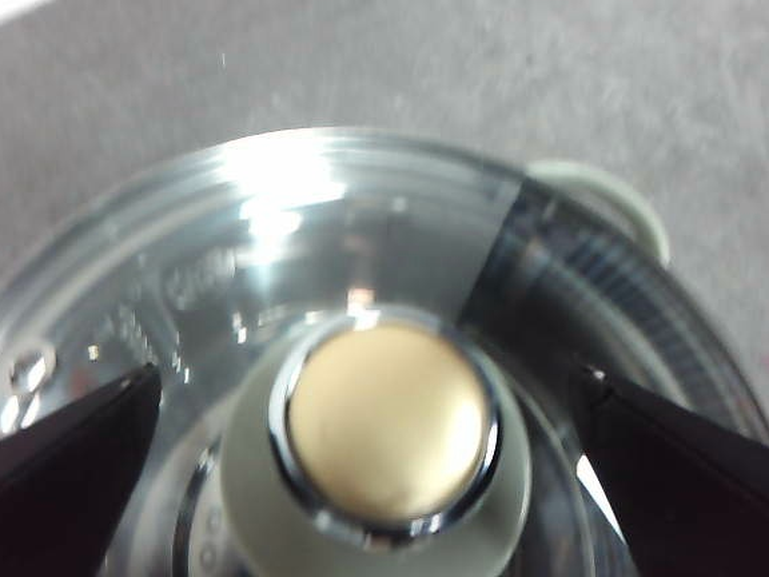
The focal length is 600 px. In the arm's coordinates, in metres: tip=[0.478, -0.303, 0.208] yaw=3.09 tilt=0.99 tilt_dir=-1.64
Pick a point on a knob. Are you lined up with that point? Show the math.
Knob: at (389, 424)
Where the gripper would land if it went straight down: (364, 380)
Gap right in the picture ≈ 0.005 m
Gap up in the picture ≈ -0.012 m
Picture right, in the arm's axes = (cos(yaw), sin(yaw)) = (cos(3.09), sin(3.09)) = (-0.999, 0.052)
Picture up, in the arm's axes = (-sin(yaw), cos(yaw)) = (-0.052, -0.999)
Move = gap right × picture right + gap up × picture up = 0.005 × (-0.999, 0.052) + (-0.012) × (-0.052, -0.999) = (-0.004, 0.012) m
New position = tip + move = (0.478, -0.303) + (-0.004, 0.012) = (0.474, -0.291) m
Length of the move = √((-0.004)² + 0.012²) = 0.013 m
Lined up (within 0.02 m)? 0.013 < 0.02, so yes
